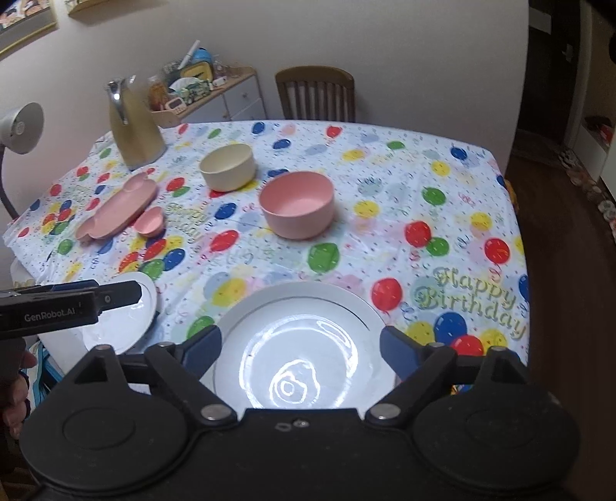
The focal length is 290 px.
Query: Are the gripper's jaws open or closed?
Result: The gripper is open, with its jaws spread apart.
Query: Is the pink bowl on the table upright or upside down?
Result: The pink bowl is upright.
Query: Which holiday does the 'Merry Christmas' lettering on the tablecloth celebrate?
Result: None; it says 'Happy Birthday'.
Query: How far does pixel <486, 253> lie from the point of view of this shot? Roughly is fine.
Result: Approx. 13 in
